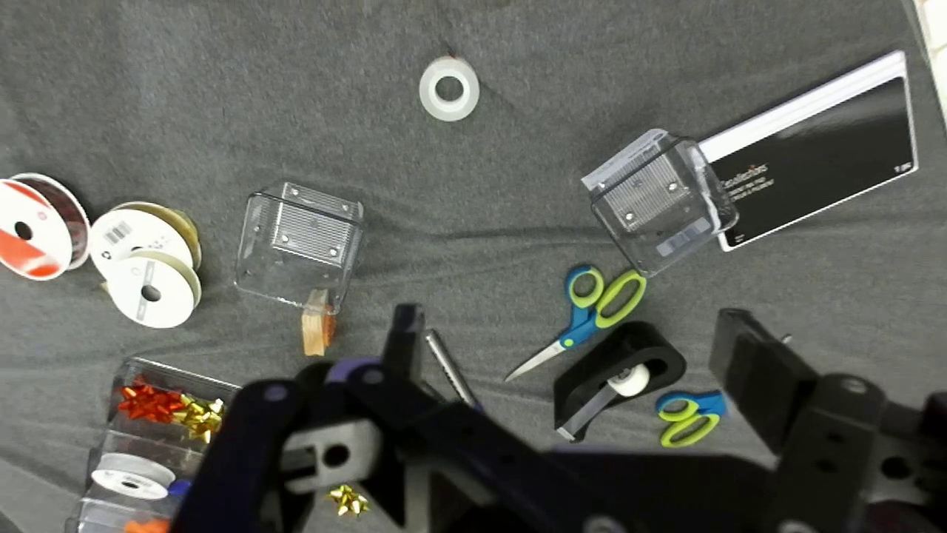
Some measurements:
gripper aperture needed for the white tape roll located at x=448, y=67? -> about 54 millimeters
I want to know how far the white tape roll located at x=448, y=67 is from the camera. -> about 481 millimeters
